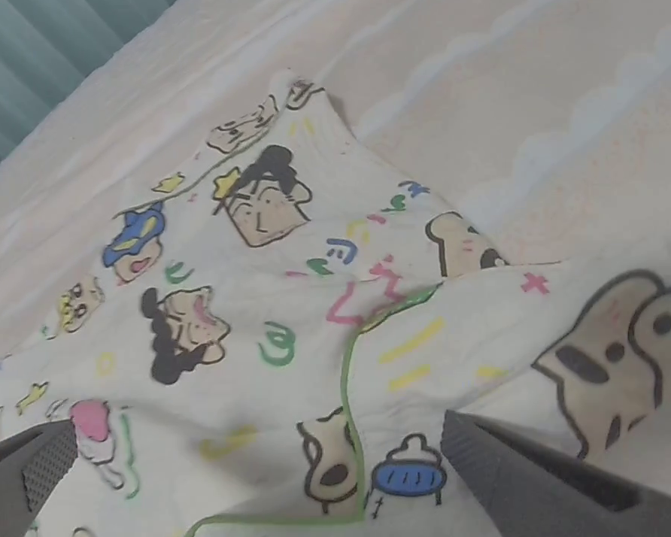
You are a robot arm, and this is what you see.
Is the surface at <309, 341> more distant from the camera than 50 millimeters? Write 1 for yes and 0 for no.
1
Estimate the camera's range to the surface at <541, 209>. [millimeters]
117 millimeters
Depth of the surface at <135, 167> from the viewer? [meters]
0.271 meters
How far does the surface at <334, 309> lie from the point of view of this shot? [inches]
4.4 inches
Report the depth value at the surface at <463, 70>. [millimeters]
166 millimeters
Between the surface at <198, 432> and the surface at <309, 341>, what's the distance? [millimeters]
47 millimeters
